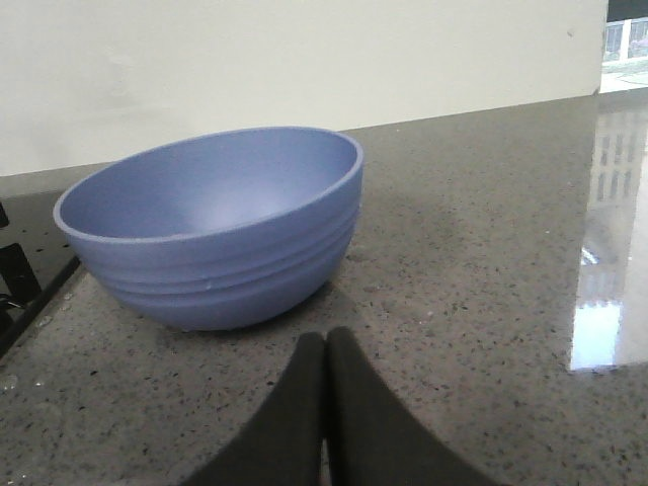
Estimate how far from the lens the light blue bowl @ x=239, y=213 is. 0.320 metres
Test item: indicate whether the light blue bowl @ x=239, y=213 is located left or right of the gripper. Left
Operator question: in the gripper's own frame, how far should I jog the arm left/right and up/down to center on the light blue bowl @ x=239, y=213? 0.055 metres left, then 0.030 metres down
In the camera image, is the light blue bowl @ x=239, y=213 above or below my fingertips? Above
